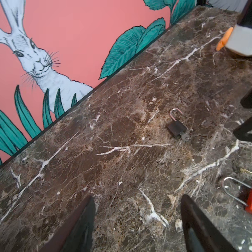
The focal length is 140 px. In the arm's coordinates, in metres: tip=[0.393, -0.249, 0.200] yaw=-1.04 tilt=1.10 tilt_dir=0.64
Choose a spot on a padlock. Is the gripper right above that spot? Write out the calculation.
Padlock: at (176, 127)
Going straight down, the gripper lands at: (157, 219)
Gap right in the picture ~ 0.059 m
Gap up in the picture ~ 0.156 m
Picture right, in the arm's axes = (cos(yaw), sin(yaw)) = (cos(-1.04), sin(-1.04)) = (0.506, -0.862)
Picture up, in the arm's axes = (-sin(yaw), cos(yaw)) = (0.862, 0.506)
Move = gap right * picture right + gap up * picture up = 0.059 * (0.506, -0.862) + 0.156 * (0.862, 0.506) = (0.164, 0.028) m
Target = tip + move = (0.393, -0.249) + (0.164, 0.028) = (0.557, -0.221) m
Distance to move = sqrt(0.164**2 + 0.028**2) = 0.166 m
Lined up (within 0.02 m)? 0.166 >= 0.02, so no
